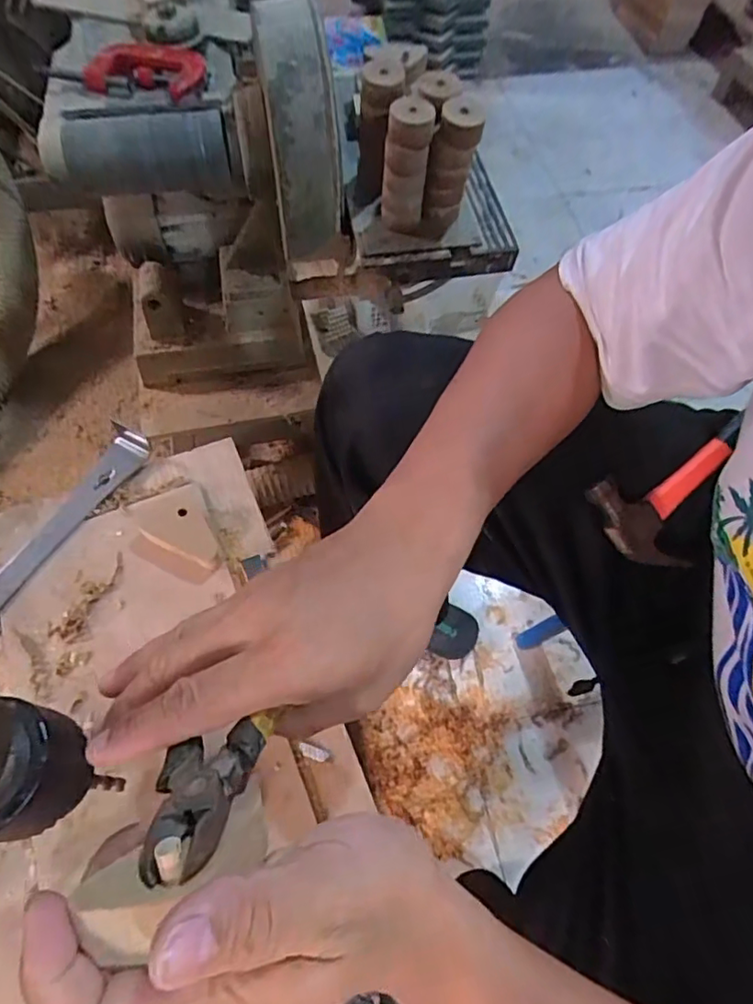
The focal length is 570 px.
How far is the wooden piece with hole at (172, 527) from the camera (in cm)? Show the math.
Edge pixels: (167, 491), (197, 583)
Real size ~ 7.6 cm
Apparent size = sqrt((197 - 167)**2 + (583 - 491)**2) = 97 px
Depth = focal length * real size / apparent size = 570 * 7.6 / 97 = 44.7 cm
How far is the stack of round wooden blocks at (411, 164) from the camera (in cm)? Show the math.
Edge pixels: (414, 95), (398, 233)
Real size ~ 12.6 cm
Apparent size = sqrt((414 - 398)**2 + (233 - 95)**2) = 139 px
Depth = focal length * real size / apparent size = 570 * 12.6 / 139 = 51.7 cm
